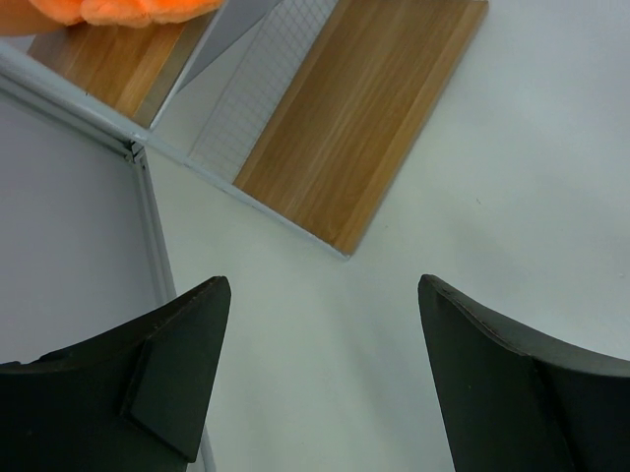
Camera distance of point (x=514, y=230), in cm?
31.8 cm
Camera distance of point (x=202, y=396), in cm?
11.8 cm
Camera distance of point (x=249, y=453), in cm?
37.1 cm
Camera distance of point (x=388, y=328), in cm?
34.3 cm
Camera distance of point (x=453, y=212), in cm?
34.7 cm
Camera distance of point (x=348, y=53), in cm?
44.9 cm
